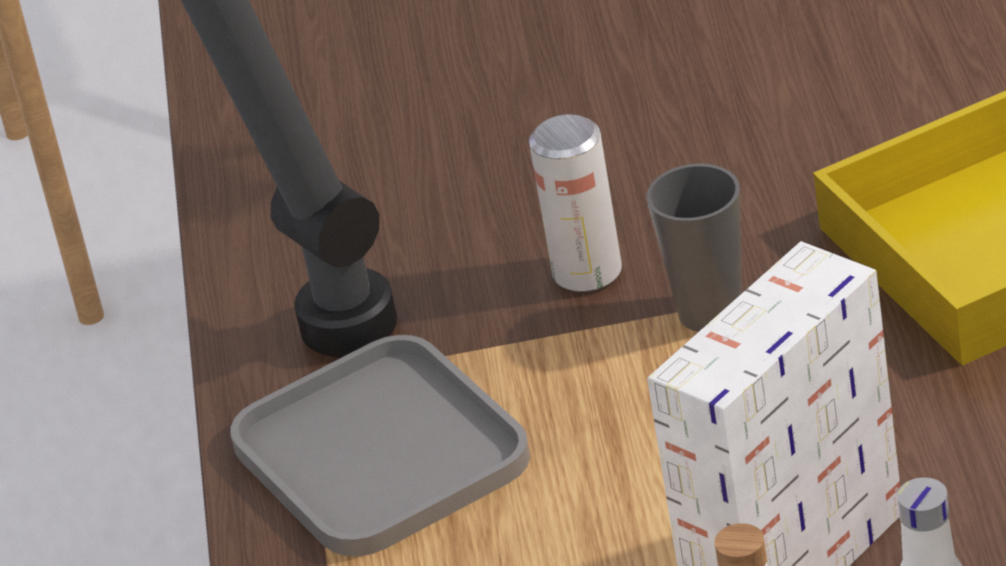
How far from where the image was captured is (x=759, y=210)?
2.923 meters

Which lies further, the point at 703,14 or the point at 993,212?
the point at 703,14

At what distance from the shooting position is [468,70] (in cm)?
313.0

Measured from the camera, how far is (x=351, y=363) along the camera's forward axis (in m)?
2.828

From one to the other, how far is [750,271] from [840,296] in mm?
389

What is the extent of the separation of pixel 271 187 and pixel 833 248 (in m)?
0.470

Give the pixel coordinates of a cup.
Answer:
(698, 238)

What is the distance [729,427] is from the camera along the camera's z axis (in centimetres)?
241.7

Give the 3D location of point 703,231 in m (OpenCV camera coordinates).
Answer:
(0.145, -0.037, 2.745)

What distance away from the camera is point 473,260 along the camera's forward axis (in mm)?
2926

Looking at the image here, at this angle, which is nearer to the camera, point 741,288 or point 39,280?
point 741,288

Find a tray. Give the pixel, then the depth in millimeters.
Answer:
[379, 444], 2762 millimeters

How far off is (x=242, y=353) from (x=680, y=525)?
1.624ft

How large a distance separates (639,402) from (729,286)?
0.112 m

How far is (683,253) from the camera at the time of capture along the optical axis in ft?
9.061

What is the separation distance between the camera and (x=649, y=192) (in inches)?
109.07

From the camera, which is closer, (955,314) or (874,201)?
(955,314)

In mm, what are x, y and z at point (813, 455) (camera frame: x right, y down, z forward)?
(205, 114, 2507)

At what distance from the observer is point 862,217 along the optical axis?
2809 mm
